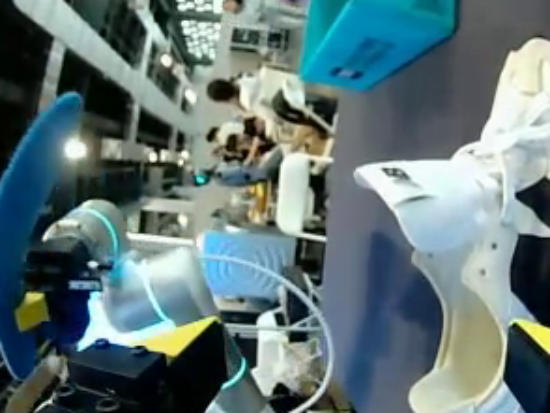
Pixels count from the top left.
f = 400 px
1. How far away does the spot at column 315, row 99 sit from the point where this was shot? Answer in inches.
Approximately 102.9 in.
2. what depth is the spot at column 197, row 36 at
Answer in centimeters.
Approximately 753.1 cm.
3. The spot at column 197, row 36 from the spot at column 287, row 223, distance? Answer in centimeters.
Approximately 668.7 cm.
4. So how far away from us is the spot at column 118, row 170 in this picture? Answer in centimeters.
Approximately 746.8 cm.
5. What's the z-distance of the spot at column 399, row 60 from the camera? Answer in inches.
Approximately 22.0 in.
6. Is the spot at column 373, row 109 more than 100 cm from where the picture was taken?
No.
